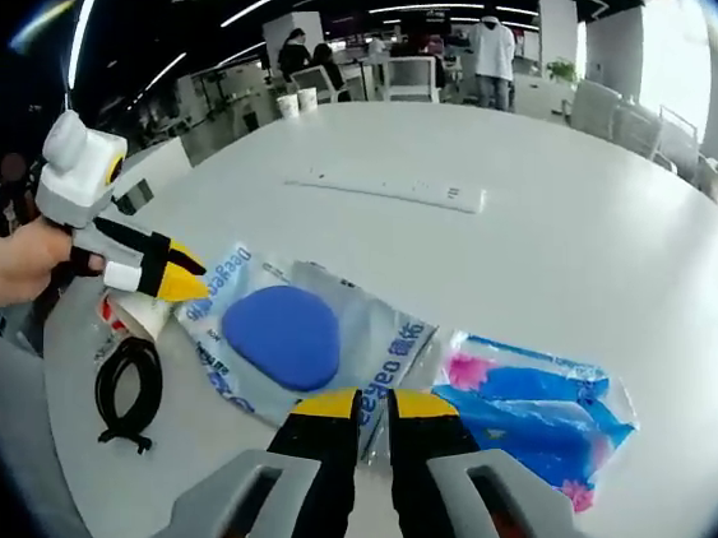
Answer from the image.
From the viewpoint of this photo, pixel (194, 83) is 326.0 cm away.
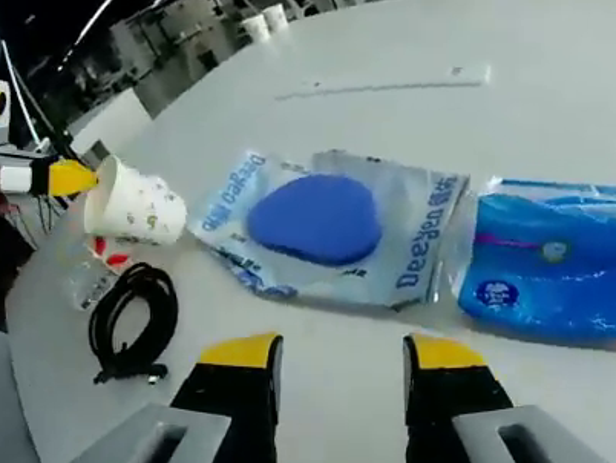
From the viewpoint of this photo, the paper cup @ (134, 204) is 23.7 cm away.
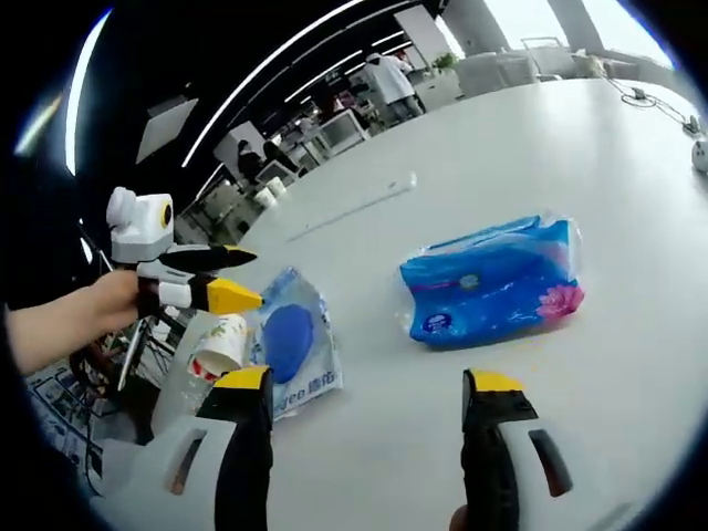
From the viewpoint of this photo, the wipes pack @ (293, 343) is 23.4 cm away.
